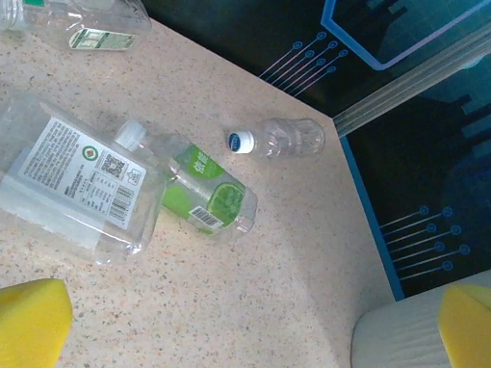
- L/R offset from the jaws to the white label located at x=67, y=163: Left: 137 millimetres.
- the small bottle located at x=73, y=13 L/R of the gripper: Left.
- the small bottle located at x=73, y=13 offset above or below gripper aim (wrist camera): Up: 39 millimetres.
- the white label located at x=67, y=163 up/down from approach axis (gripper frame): Down: 52 millimetres.
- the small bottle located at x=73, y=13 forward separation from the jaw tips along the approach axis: 306 millimetres.
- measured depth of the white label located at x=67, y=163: 274 millimetres.
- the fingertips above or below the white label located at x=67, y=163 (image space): Below.
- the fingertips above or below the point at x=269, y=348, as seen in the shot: Above.
